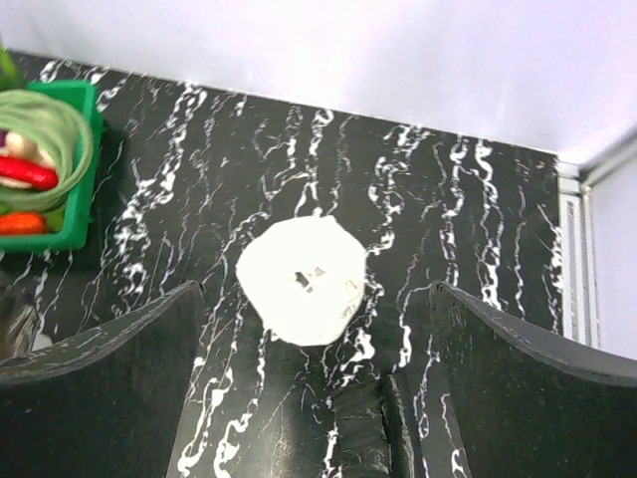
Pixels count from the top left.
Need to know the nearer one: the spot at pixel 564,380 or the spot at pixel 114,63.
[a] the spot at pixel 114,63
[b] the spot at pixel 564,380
[b]

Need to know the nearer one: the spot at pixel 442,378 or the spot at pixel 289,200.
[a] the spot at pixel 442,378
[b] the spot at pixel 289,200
[a]

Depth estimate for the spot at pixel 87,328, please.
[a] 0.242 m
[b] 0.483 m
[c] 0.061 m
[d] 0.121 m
[b]

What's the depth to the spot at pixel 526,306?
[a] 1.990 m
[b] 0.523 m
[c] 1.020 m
[b]

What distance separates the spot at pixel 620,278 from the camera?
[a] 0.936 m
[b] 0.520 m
[b]

